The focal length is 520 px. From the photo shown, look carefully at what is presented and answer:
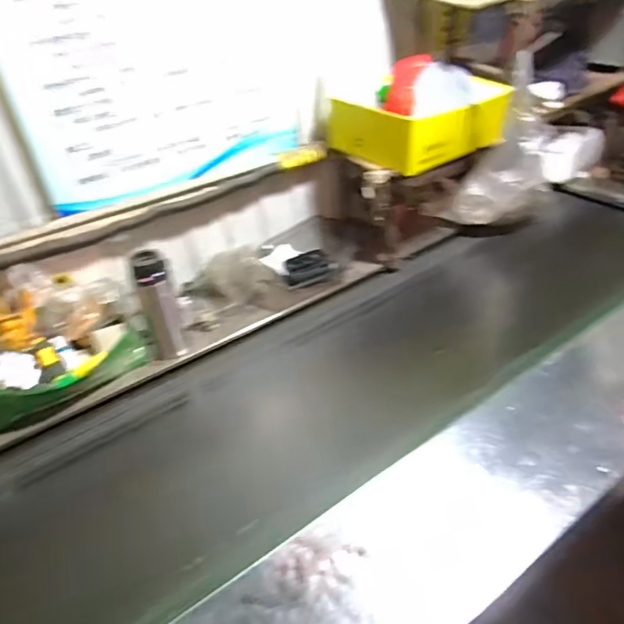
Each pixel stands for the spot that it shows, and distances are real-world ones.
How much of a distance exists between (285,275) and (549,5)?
0.80m

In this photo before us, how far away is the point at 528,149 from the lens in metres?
1.22

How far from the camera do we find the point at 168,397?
118.6 centimetres

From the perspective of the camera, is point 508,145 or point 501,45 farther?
point 508,145

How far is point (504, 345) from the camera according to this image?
165.1cm

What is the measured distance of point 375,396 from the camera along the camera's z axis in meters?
1.94

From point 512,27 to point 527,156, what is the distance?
0.28m

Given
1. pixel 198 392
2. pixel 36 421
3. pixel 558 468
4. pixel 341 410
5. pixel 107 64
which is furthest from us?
pixel 341 410

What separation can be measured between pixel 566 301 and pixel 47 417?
4.403 ft

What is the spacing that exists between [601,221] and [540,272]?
22.8 centimetres

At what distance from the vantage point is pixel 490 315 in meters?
1.63

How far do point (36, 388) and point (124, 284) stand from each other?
25.6cm

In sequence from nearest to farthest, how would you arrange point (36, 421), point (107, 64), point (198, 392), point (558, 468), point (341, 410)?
point (558, 468) → point (107, 64) → point (36, 421) → point (198, 392) → point (341, 410)

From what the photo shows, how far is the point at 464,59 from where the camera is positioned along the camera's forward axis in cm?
124.6

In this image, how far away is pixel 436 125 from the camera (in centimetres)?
106.3

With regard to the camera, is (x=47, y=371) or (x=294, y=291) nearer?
(x=47, y=371)

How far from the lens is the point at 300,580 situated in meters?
0.71

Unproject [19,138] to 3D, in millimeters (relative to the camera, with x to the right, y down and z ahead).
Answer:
(-527, -314, 942)

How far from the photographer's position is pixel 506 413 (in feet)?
2.93

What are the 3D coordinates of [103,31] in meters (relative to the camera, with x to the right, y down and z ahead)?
(-0.370, -0.498, 0.928)

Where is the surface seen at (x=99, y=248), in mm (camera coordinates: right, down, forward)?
(-460, -137, 1131)

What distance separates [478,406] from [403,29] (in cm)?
90.3

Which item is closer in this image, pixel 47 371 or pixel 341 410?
pixel 47 371
